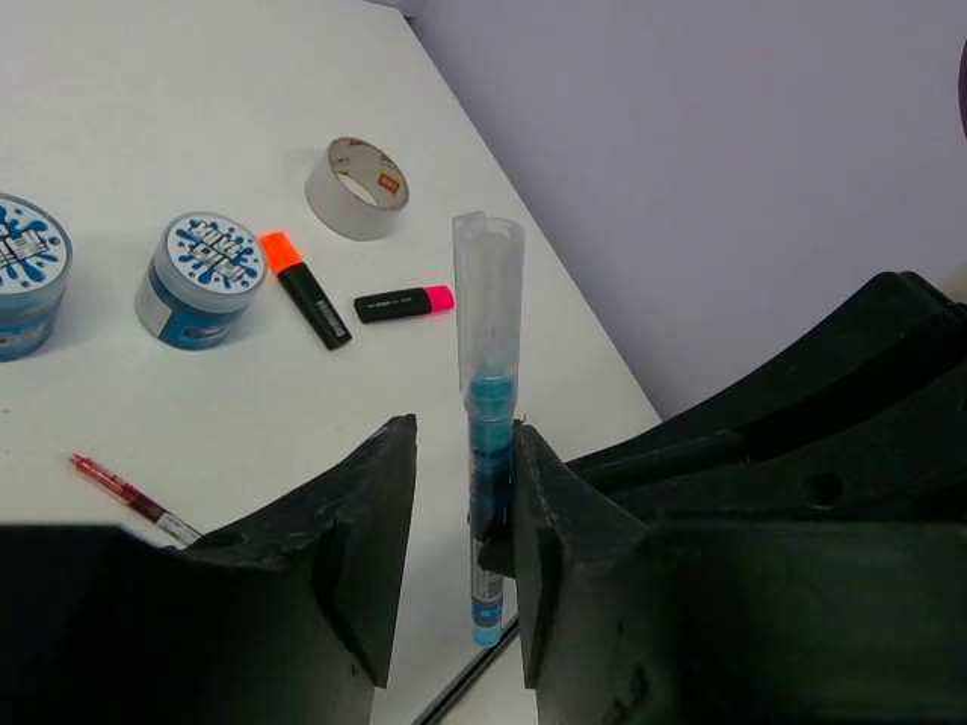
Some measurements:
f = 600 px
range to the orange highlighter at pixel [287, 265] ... 0.470 metres.
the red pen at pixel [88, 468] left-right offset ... Left by 0.214 metres.
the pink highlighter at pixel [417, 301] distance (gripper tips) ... 0.404 metres.
